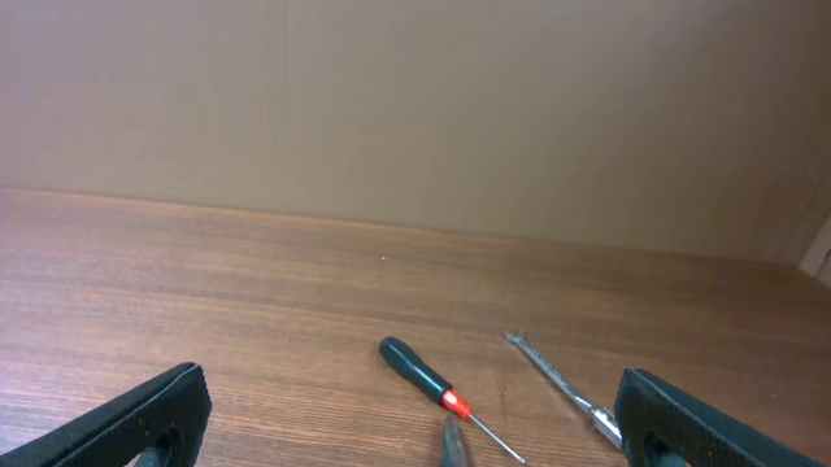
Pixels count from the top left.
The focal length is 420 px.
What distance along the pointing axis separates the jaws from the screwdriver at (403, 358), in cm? 20.7 cm
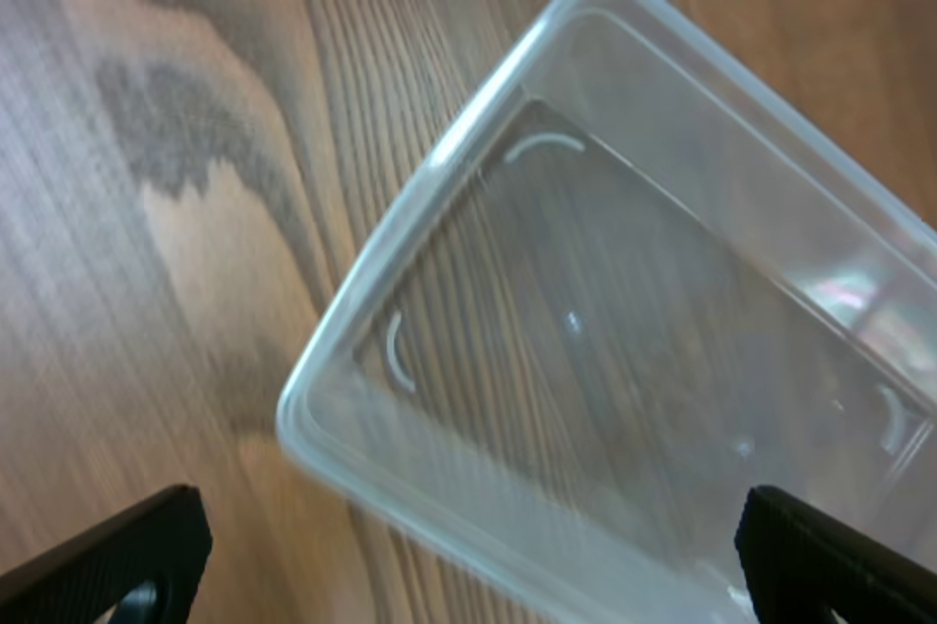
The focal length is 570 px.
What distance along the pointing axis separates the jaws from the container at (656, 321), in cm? 19.1 cm
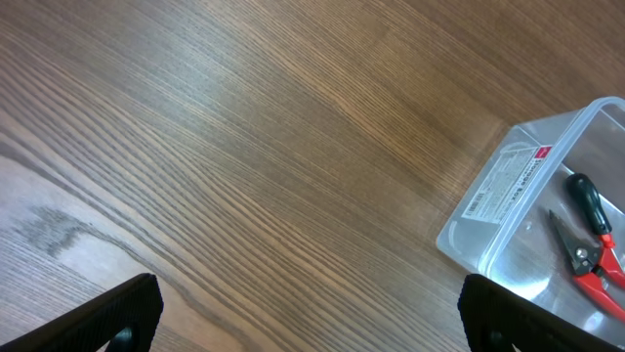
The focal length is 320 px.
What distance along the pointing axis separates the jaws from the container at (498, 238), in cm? 11.6 cm
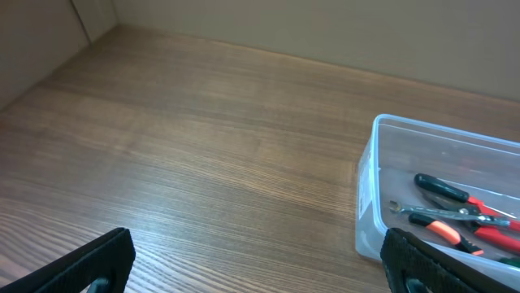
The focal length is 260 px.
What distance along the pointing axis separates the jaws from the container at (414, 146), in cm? 28.3 cm
